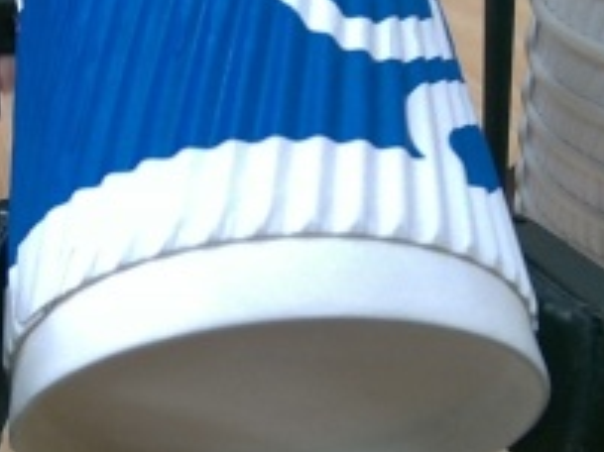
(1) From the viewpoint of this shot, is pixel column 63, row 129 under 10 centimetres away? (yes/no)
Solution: yes
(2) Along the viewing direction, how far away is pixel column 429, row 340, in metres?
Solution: 0.062 metres
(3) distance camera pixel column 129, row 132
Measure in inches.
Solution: 2.4 inches
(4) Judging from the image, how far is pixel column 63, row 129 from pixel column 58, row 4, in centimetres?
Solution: 1.8 centimetres
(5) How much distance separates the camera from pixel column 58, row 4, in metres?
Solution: 0.072 metres
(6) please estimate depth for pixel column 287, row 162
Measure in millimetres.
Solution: 60 millimetres
